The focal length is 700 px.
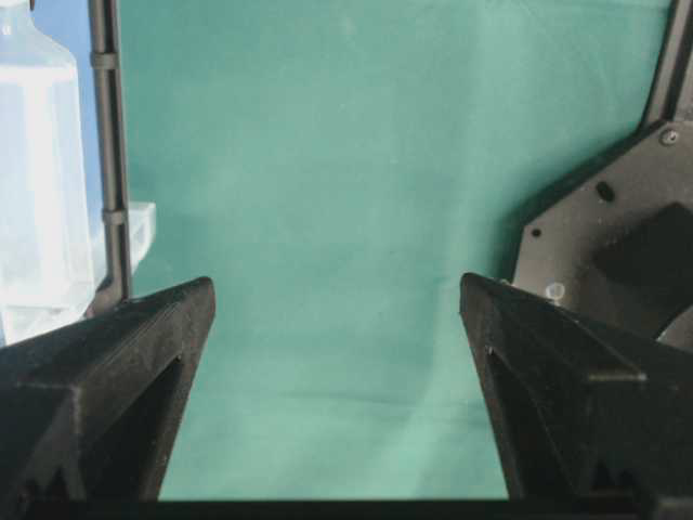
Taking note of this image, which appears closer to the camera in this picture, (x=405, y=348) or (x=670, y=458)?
(x=670, y=458)

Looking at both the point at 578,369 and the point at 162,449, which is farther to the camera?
the point at 162,449

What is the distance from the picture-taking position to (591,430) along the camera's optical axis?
9.3cm

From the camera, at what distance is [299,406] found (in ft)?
1.44

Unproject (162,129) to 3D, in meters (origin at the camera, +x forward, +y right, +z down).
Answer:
(0.366, -0.093, -0.073)

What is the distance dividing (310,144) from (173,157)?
73mm

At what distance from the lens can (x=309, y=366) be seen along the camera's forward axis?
1.402ft

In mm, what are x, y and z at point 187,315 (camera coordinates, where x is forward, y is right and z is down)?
(140, -31, 9)

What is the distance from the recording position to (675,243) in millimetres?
347

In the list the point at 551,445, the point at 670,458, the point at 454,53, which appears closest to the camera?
the point at 670,458

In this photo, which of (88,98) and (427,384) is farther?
(427,384)

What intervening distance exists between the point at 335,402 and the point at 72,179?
26.2 centimetres

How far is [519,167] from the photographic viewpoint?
37.6 centimetres

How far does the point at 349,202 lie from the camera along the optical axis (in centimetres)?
38.4

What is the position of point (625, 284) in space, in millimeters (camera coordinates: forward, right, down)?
(371, 149, 8)

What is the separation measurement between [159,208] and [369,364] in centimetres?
15.4

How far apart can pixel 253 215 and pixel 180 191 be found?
0.04 m

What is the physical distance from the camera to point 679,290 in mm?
337

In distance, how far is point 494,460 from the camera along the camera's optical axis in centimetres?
45.9

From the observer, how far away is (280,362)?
0.43 metres

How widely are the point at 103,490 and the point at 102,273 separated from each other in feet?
0.57

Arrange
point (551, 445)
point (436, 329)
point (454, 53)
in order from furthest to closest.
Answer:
point (436, 329) > point (454, 53) > point (551, 445)
